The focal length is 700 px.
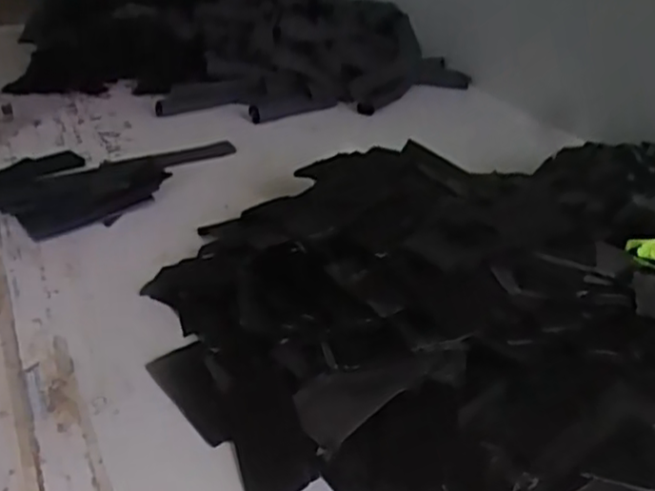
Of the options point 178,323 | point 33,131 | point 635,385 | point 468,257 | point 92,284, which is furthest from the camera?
point 33,131

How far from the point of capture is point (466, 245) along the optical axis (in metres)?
0.600

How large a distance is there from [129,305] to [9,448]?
20.8 cm

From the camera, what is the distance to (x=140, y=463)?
517 millimetres

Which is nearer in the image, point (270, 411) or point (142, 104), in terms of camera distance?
point (270, 411)

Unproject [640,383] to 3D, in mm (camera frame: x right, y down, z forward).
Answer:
(231, 102, 532)

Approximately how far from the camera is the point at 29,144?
1.111 metres

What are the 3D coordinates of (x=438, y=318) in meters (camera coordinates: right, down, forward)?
(0.087, 0.057, 0.557)

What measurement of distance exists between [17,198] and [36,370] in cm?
31.3

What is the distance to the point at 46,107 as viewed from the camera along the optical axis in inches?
50.41

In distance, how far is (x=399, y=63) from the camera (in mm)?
1223

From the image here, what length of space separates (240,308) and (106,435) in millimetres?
161

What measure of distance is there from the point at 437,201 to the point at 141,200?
0.402 metres

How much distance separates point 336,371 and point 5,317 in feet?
1.159

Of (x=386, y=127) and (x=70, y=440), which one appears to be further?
(x=386, y=127)

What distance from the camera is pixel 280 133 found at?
45.00 inches

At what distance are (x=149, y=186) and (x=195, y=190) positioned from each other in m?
0.061

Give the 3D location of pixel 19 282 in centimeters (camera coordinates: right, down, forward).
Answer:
(-32.4, 3.9, 71.8)

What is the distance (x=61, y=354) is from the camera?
2.057 feet

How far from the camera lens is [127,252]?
31.49 inches

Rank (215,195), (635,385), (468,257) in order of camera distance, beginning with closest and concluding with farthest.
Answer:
1. (635,385)
2. (468,257)
3. (215,195)

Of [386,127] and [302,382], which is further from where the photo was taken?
[386,127]

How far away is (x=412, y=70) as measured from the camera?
122.6 centimetres
